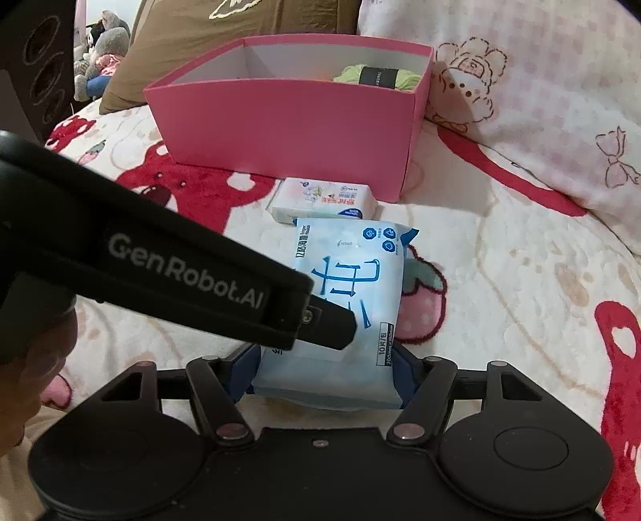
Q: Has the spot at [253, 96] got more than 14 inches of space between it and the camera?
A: no
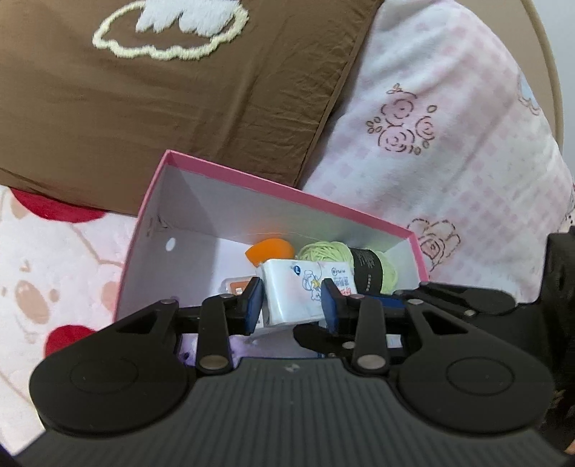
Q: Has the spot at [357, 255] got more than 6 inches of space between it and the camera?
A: yes
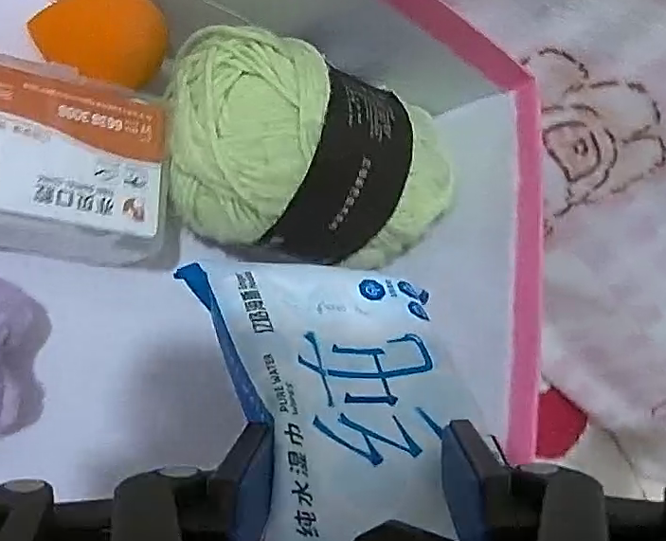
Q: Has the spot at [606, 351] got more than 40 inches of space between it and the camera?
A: no
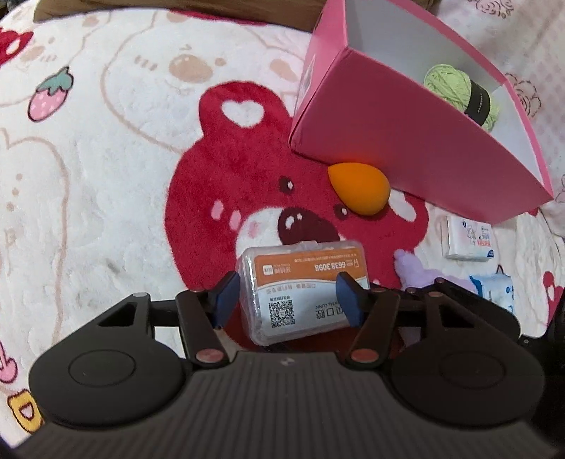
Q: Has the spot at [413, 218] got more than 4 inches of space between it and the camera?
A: yes
